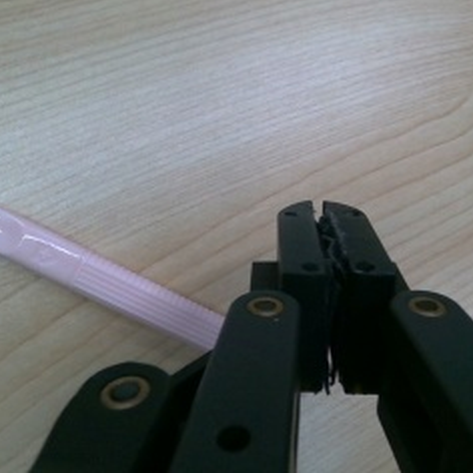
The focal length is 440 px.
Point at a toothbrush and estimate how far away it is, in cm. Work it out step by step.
Position in the image: (7, 233)
Edge pixels: (23, 263), (41, 227)
Apparent span = sqrt((41 - 23)**2 + (263 - 227)**2) = 40 px
True span ~ 1.2 cm
Distance from the camera = focal length * true span / apparent span = 440 * 1.2 / 40 = 13.2 cm
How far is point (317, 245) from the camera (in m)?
0.088
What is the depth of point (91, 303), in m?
0.131
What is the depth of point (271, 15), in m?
0.149
